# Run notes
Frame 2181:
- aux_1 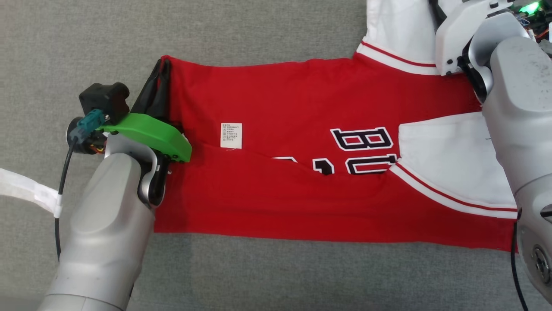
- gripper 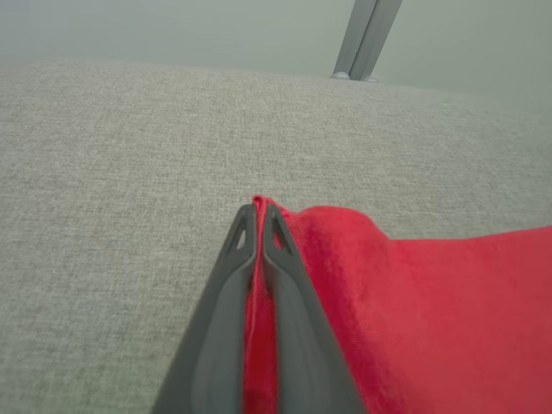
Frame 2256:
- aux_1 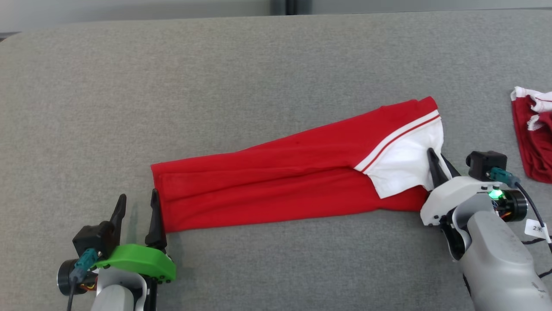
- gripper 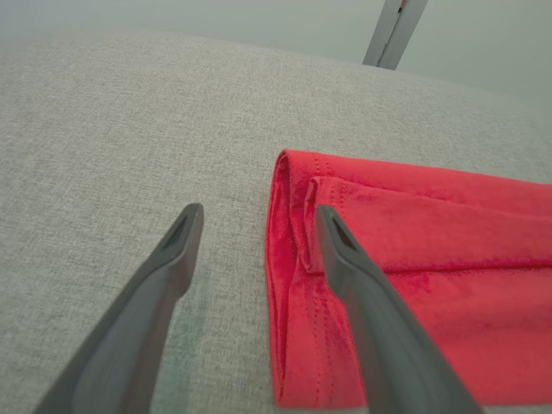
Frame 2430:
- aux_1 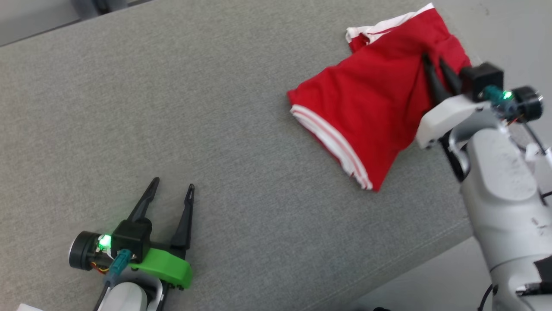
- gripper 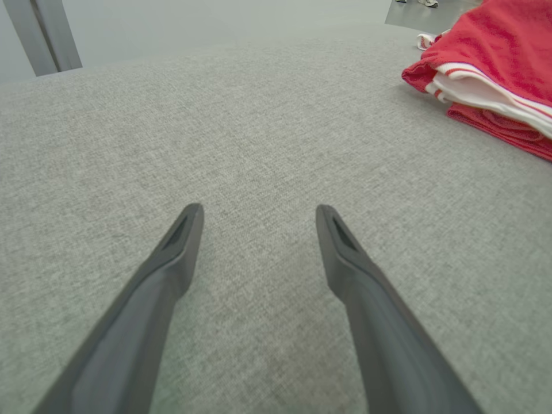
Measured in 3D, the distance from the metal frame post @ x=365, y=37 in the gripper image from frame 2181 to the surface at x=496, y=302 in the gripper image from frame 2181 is 49.5 cm.
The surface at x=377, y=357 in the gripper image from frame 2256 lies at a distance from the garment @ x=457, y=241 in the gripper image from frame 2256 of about 10.0 cm.
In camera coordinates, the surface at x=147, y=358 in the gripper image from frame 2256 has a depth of 6.2 cm.
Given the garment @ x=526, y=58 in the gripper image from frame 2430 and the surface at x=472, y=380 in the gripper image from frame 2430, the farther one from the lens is the garment @ x=526, y=58 in the gripper image from frame 2430.
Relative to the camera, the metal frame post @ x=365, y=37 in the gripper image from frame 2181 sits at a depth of 47.8 cm.
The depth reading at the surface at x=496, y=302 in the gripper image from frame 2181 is 11.6 cm.
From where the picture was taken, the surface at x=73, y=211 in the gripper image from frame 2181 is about 11.3 cm away.
